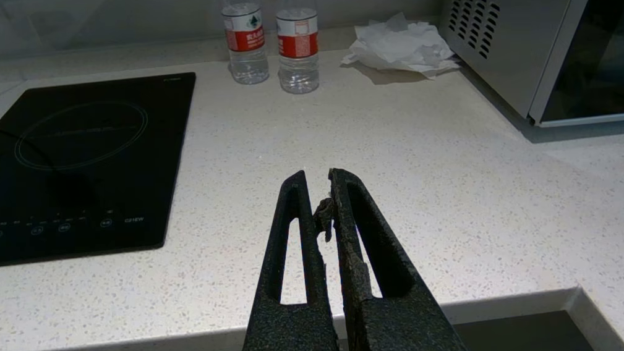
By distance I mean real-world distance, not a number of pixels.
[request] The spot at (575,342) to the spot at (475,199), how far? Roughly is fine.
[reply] roughly 17 centimetres
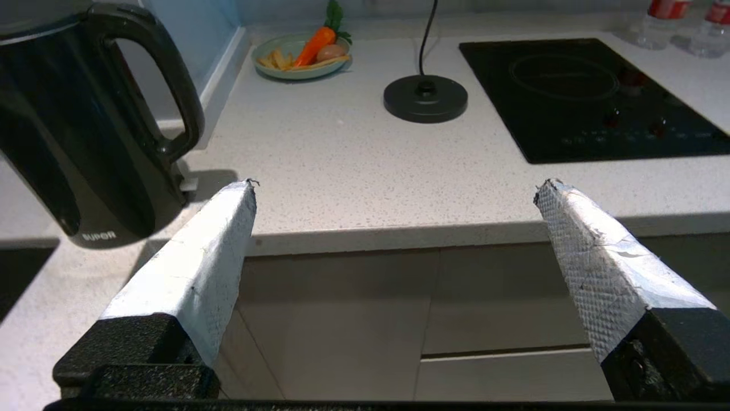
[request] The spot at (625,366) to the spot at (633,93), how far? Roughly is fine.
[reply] roughly 74 centimetres
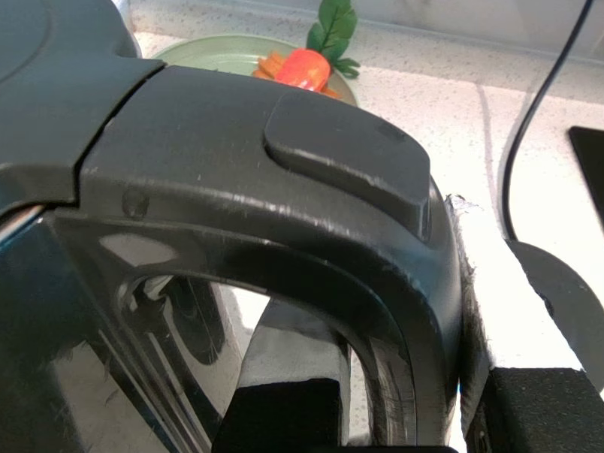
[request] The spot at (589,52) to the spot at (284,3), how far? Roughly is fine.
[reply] roughly 35 centimetres
